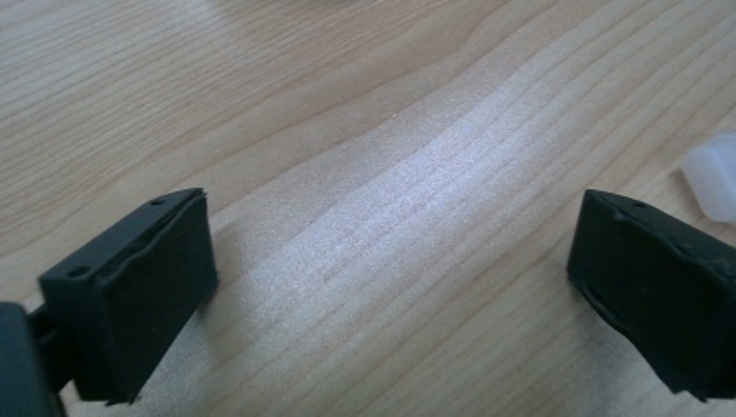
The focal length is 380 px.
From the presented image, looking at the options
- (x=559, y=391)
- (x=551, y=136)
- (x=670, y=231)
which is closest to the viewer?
(x=670, y=231)

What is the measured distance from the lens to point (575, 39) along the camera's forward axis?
0.129 meters

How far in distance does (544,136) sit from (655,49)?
2.26 inches

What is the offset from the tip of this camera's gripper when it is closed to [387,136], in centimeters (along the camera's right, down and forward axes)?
(-0.4, -2.3, 0.0)

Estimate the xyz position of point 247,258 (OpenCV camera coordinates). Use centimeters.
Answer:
(-3.1, 1.3, 9.7)

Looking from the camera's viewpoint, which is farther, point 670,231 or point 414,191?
point 414,191

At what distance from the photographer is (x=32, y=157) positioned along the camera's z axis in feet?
0.352

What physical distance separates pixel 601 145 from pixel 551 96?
21 mm

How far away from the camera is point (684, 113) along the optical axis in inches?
4.62

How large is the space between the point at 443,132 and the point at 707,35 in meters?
0.104

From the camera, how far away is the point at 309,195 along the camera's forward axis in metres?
0.104

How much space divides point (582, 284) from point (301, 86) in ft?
0.318

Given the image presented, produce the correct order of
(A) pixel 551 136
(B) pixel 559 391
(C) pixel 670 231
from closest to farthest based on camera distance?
(C) pixel 670 231 → (B) pixel 559 391 → (A) pixel 551 136

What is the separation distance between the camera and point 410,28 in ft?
0.422

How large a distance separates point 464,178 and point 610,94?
5.9cm

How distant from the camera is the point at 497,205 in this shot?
10.4 centimetres

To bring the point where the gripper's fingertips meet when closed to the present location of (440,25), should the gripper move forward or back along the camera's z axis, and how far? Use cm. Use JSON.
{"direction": "forward", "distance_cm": 1.8}

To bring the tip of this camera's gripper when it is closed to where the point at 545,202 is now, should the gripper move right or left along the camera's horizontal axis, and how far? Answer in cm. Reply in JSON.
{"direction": "right", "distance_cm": 4.0}

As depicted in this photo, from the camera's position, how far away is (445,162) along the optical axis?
0.109 metres

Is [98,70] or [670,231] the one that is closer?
[670,231]

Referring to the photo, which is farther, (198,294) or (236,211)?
(236,211)

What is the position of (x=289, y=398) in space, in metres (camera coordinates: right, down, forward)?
(-0.018, 0.043, 0.085)

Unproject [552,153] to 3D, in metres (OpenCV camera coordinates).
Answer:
(0.054, -0.016, 0.111)

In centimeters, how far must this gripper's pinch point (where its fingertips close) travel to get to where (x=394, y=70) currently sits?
4.8

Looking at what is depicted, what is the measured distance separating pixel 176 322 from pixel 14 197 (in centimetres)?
7.2

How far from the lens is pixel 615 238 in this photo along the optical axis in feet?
0.244

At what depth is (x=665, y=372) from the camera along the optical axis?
66mm
